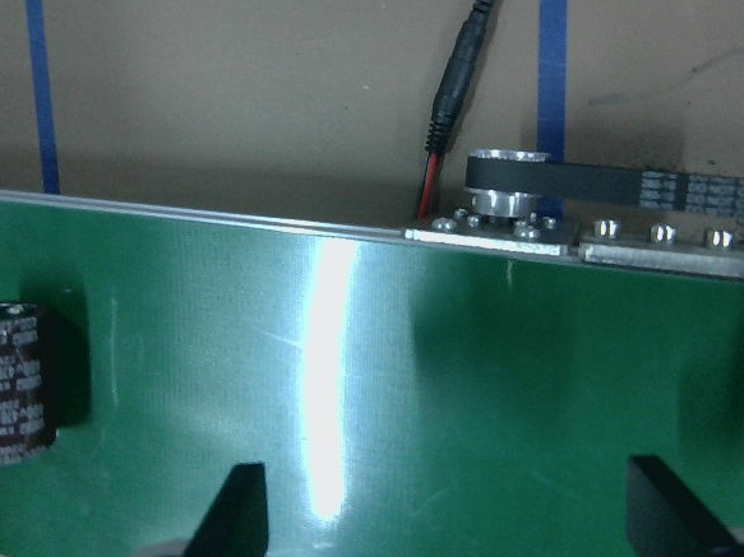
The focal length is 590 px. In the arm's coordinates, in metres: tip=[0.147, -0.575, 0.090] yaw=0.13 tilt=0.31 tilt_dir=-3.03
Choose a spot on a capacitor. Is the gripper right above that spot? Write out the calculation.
Capacitor: at (14, 383)
Spot straight below the gripper: (460, 439)
Offset right in the picture ≈ -0.154 m
Offset up in the picture ≈ 0.012 m
Picture right, in the arm's axes = (cos(yaw), sin(yaw)) = (cos(0.13), sin(0.13)) = (0.992, 0.130)
Picture up, in the arm's axes = (-sin(yaw), cos(yaw)) = (-0.130, 0.992)
Move = offset right × picture right + offset up × picture up = -0.154 × (0.992, 0.130) + 0.012 × (-0.130, 0.992) = (-0.154, -0.008) m
Target = tip + move = (0.147, -0.575) + (-0.154, -0.008) = (-0.007, -0.583) m
Length of the move = √((-0.154)² + (-0.008)²) = 0.154 m
Lined up (within 0.02 m)? 0.154 ≥ 0.02, so no
